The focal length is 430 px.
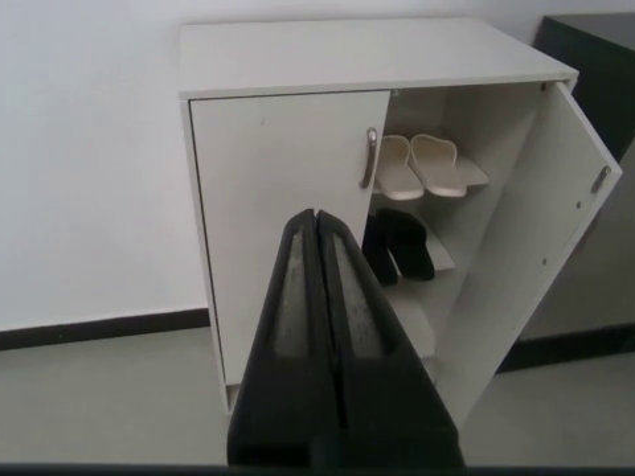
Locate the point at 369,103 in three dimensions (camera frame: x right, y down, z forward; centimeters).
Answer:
(7.1, -18.7, 61.1)

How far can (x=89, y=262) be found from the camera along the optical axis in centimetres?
106.0

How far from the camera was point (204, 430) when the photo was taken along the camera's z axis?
1.082 m

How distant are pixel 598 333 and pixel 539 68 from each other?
90.8 cm

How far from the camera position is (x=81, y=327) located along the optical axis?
1.182 m

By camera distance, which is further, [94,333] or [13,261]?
[94,333]

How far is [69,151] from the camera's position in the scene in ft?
2.847

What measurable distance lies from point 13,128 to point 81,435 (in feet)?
2.468

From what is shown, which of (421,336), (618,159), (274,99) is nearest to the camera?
(274,99)

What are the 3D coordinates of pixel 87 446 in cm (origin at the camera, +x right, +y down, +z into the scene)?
(-57.0, 51.8, 101.6)

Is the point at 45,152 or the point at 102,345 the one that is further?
the point at 102,345

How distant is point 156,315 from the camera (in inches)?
48.30

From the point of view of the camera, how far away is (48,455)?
933mm

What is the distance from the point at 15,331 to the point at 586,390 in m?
1.629

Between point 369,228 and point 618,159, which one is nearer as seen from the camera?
point 618,159

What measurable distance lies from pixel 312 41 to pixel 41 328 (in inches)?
41.66

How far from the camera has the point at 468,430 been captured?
1170 millimetres

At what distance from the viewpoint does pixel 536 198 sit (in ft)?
2.588

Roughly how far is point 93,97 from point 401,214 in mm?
751

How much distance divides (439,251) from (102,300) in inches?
35.71

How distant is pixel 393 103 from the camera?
0.980 m

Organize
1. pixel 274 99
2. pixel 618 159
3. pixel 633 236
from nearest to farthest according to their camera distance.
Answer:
pixel 274 99, pixel 618 159, pixel 633 236

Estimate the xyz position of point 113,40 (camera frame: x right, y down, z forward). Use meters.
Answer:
(-0.374, -0.362, 0.761)
